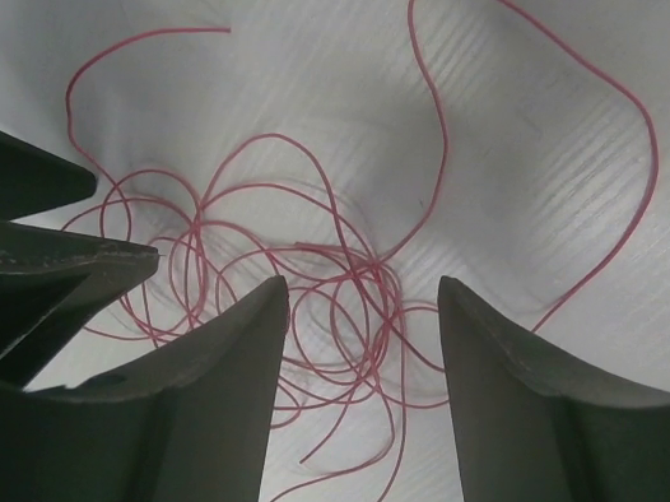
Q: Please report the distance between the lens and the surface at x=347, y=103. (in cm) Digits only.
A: 16.8
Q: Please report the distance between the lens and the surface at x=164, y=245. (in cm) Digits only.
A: 21.4
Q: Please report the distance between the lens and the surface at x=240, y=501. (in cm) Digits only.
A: 10.2
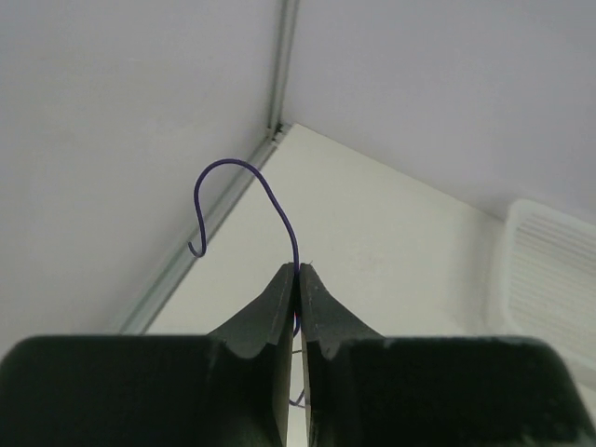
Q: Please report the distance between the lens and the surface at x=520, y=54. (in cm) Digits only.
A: 49.8
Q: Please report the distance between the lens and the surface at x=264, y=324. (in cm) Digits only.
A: 8.5
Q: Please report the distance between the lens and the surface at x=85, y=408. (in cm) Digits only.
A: 3.0
